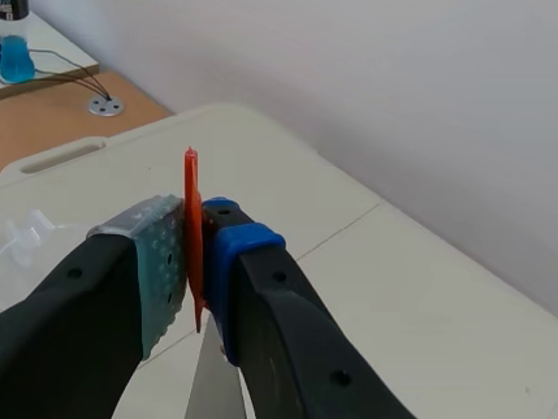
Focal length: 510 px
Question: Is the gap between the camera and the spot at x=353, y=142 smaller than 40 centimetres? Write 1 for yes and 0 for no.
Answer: 0

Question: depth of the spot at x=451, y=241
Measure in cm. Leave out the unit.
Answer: 76.0

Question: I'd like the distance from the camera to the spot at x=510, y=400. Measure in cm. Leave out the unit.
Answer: 46.8

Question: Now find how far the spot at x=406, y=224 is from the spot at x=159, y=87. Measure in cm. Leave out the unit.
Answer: 66.2

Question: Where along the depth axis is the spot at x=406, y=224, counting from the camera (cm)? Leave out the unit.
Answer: 61.7

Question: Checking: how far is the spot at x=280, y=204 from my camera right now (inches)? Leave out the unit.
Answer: 23.4

